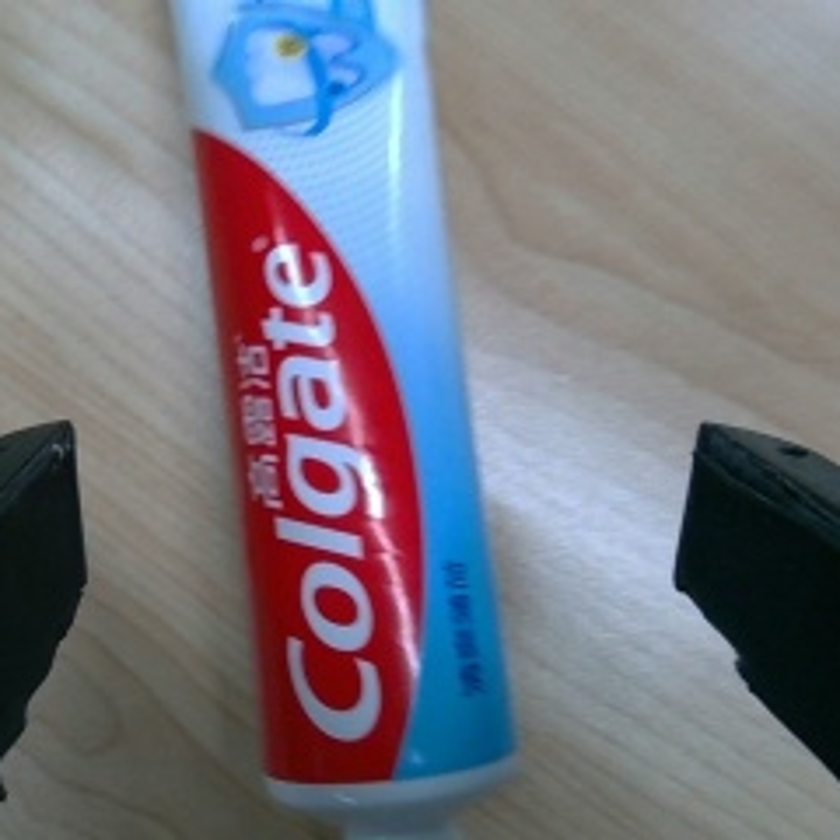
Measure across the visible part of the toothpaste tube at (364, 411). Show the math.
Actual span ≈ 3.5 cm
Edges: (237, 427), (463, 400)
Apparent span = √((463 − 237)² + (427 − 400)²) = 228 px
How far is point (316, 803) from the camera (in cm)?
10.5
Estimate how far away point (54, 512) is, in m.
0.087
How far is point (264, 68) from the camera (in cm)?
12.9
